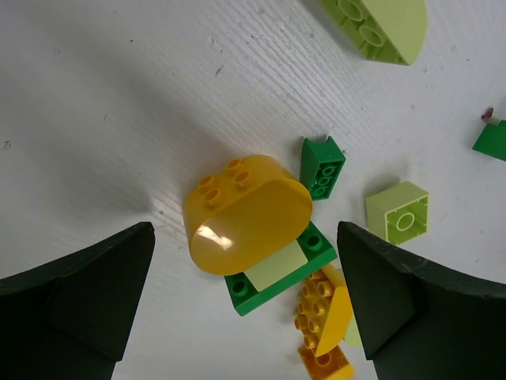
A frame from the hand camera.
**Taking error as where the robot ended minus where it should be, in image x increasing rightward: if it should be at the pale lime green lego @ [398, 210] but ended at the yellow-orange lego @ [247, 211], is the error positive or negative?**
negative

**If the yellow-orange lego @ [247, 211] and the pale lime green lego @ [398, 210] swapped places, which one would move leftward in the picture, the pale lime green lego @ [398, 210] or the yellow-orange lego @ [247, 211]?**
the pale lime green lego

